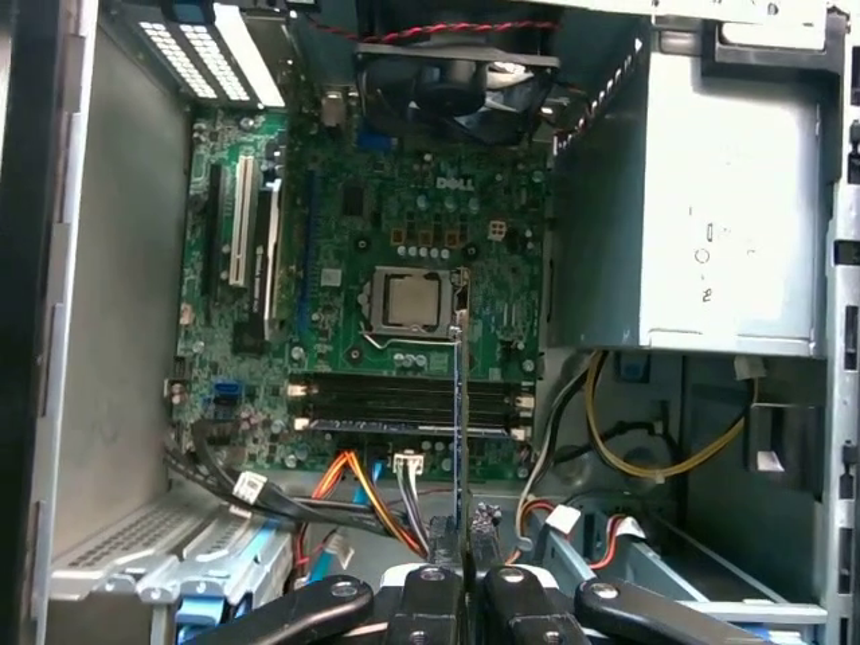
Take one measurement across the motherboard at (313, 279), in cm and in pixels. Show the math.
Actual span ≈ 24.3 cm
Edge pixels: (184, 266), (540, 304)
Apparent span = √((540 − 184)² + (304 − 266)²) = 358 px
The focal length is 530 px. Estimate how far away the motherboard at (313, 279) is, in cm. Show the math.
Depth = focal length × actual span / apparent span = 530 × 24.3 / 358 = 36.0 cm
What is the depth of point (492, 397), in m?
0.356
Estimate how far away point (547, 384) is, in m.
0.376
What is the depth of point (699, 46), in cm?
22.9
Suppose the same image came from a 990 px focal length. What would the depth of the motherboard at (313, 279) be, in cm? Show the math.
Depth = focal length × actual span / apparent span = 990 × 24.3 / 358 = 67.2 cm
